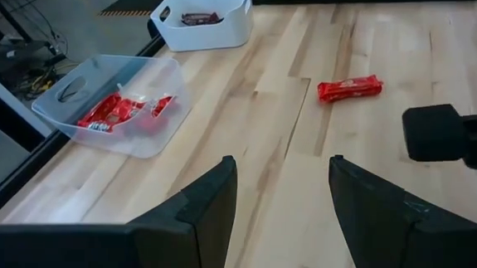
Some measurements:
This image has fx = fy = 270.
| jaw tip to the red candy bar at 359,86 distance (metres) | 0.323 |
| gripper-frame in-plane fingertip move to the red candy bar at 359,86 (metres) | 0.136 right and 0.031 down |
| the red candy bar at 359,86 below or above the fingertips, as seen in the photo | above |
